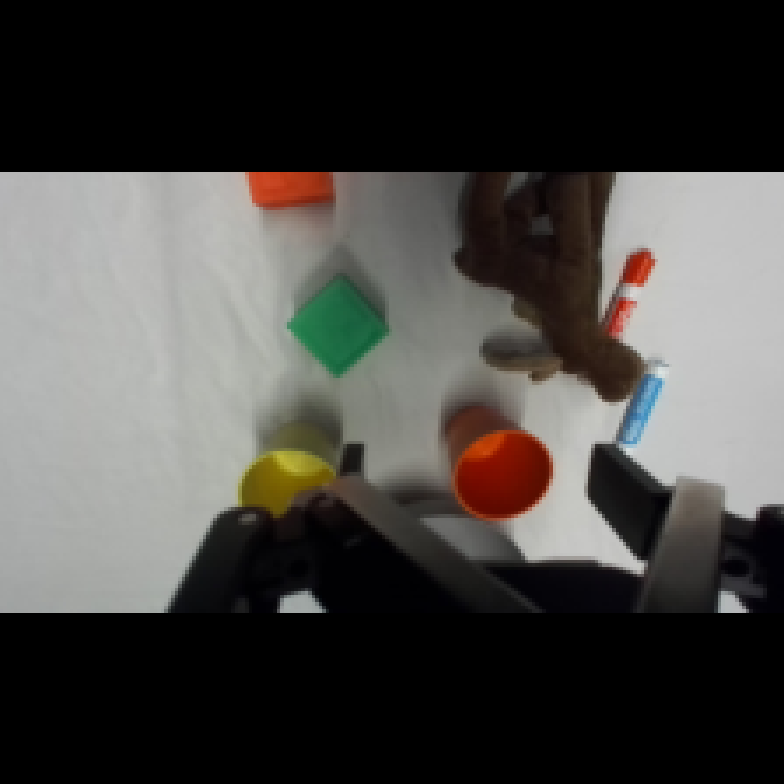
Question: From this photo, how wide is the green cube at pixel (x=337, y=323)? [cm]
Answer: That'd be about 5.5 centimetres.

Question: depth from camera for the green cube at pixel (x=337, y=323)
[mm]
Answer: Estimated at 314 millimetres.

